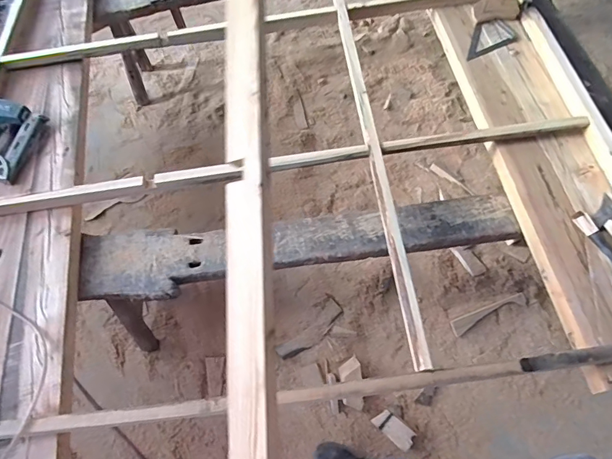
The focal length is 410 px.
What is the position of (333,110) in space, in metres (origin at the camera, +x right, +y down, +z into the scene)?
(0.134, -0.580, 2.006)

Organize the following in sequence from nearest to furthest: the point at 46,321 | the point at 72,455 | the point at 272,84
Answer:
the point at 46,321 → the point at 72,455 → the point at 272,84

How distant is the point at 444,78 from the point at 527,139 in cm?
99.6

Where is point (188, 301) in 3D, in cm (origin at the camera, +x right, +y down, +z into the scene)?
(-45.6, 27.9, 159.2)

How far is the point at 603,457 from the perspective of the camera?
1.291 metres

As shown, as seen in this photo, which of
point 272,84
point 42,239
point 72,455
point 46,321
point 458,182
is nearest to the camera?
point 46,321

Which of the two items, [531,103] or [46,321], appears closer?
[46,321]

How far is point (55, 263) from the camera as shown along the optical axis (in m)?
1.129

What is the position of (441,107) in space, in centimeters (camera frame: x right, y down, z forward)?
(64.0, -57.9, 195.1)

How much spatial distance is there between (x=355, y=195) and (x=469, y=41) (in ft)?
2.292

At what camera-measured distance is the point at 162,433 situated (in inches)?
54.33

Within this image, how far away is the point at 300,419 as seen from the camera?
4.407 feet

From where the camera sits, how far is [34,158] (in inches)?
51.06

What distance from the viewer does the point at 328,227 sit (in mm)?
1181

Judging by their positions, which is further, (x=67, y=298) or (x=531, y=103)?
(x=531, y=103)

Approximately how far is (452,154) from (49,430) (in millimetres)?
1687

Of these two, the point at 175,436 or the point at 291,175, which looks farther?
the point at 291,175

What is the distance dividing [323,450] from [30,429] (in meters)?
0.762

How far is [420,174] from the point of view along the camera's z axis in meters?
1.765

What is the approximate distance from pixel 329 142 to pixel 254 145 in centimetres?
143.9

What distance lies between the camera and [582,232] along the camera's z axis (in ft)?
3.431

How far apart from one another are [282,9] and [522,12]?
4.972 feet

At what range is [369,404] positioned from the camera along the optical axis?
1.359 metres
